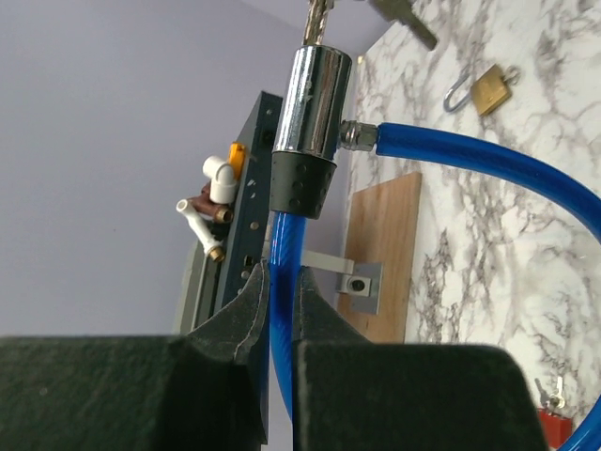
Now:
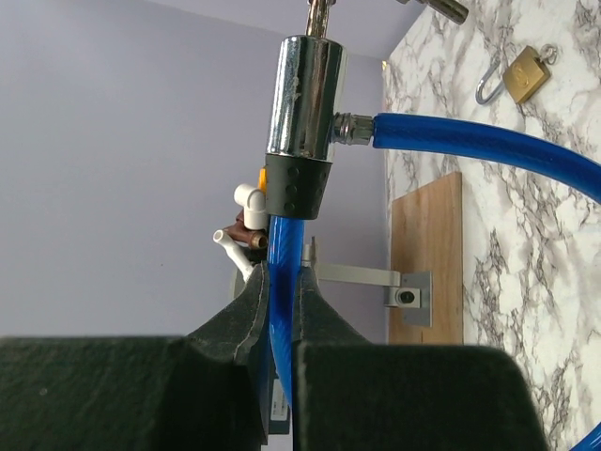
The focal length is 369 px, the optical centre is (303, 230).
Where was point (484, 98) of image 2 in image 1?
[450, 106]
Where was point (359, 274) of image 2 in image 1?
[315, 259]
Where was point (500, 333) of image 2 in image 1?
[440, 324]
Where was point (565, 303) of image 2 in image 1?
[499, 301]
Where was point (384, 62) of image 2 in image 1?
[360, 57]
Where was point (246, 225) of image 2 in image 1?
[212, 198]
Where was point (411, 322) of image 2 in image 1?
[359, 309]
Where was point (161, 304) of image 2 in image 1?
[110, 270]
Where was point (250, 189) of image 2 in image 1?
[220, 162]
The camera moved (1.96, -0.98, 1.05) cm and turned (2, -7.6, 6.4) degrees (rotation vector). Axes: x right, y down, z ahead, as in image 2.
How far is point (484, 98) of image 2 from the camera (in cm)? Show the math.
In image 1: (450, 106)
Lens distortion: small
Without the rotation = (450, 106) rotated by (-2, 7.6, -6.4) degrees = (493, 94)
Disparity in x = 493 − 484 = 9 px, too small to triangulate
Depth by eye ≈ 60.7 cm
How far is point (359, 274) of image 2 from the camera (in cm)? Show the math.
In image 1: (315, 259)
Lens distortion: small
Without the rotation = (315, 259) rotated by (-2, 7.6, -6.4) degrees = (368, 268)
Disparity in x = 368 − 359 = 9 px, too small to triangulate
Depth by eye ≈ 67.0 cm
